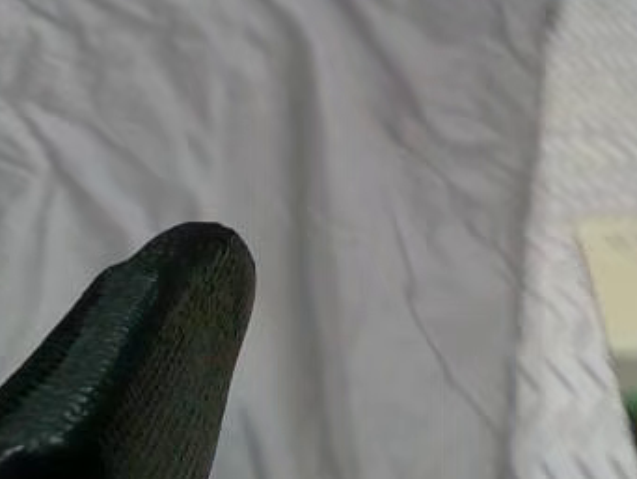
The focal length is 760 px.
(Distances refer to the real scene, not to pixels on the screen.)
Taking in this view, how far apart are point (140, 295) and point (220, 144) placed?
66.6 cm

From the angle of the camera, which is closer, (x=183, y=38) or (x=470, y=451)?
(x=470, y=451)

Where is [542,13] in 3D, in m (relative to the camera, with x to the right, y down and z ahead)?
(0.277, -0.279, 0.892)

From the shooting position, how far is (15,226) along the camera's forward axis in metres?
0.679

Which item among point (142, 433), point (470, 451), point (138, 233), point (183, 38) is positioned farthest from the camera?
point (183, 38)

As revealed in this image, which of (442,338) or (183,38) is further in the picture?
(183,38)

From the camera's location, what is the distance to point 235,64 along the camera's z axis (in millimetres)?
883

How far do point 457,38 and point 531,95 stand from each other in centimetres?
14.2

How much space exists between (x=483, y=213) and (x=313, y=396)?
189 millimetres

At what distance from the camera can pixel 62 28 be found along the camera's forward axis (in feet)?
3.465

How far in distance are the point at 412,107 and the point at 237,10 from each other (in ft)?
1.263

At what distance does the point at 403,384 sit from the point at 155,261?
40.2 cm

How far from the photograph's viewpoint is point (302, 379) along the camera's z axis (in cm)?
48.7

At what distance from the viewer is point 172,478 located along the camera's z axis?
0.077 metres

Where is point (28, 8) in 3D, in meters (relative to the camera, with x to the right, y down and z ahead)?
(-0.407, -0.330, 1.121)

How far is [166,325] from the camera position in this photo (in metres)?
0.076

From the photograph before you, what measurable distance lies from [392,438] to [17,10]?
3.068 feet

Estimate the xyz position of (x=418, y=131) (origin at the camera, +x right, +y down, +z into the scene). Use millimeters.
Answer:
(93, -100, 690)

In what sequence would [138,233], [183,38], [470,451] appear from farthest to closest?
[183,38], [138,233], [470,451]

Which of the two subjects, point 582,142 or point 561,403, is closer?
point 561,403

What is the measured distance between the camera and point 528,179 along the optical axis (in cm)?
61.9

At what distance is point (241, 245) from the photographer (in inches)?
4.12

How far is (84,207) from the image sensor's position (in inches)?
27.08
